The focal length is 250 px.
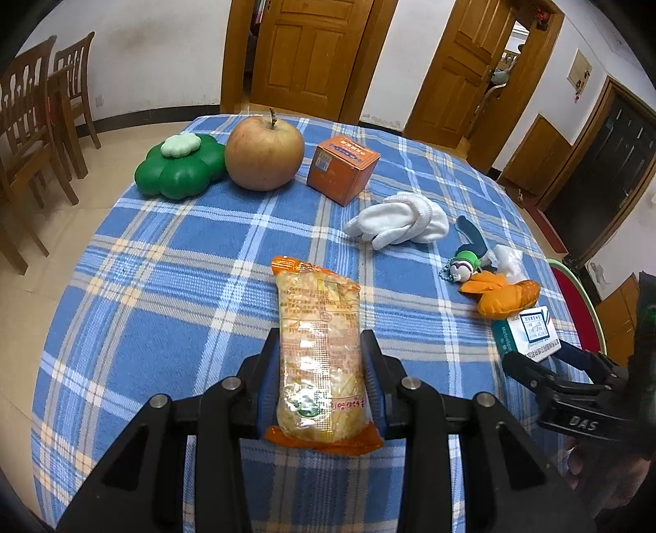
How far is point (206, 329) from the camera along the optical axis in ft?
0.424

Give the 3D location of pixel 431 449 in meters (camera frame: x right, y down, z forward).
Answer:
(0.027, 0.045, 0.048)

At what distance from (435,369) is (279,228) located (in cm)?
15.0

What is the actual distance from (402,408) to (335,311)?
6.2 centimetres

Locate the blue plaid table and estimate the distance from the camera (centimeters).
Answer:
[164, 287], 13.7 centimeters

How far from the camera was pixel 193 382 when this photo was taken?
0.362 ft

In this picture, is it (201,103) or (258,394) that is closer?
(258,394)

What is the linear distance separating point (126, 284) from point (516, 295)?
0.271 meters

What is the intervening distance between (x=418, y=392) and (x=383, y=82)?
1839mm

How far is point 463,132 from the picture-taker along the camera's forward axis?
2.005 metres

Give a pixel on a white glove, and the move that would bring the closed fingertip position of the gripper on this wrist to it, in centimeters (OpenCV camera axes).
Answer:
[400,219], offset (5.6, -7.3, 4.7)

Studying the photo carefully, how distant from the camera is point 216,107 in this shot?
1.367 m

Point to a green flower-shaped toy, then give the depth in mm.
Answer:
(181, 166), 173 mm

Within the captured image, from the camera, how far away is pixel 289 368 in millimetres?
101

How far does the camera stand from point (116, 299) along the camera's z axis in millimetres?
121

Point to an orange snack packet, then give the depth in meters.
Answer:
(318,340), 0.110 meters

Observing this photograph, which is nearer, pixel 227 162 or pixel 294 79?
pixel 227 162

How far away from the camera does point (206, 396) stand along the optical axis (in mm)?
66

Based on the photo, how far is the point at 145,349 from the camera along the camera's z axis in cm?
11.1

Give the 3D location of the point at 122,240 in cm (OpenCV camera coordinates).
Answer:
(-15.7, -2.4, 14.8)

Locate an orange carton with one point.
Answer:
[342, 168]

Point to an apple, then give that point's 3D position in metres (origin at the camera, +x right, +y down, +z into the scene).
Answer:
[265, 152], at (-0.045, -0.089, 0.170)

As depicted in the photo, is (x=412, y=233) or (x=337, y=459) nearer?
(x=337, y=459)
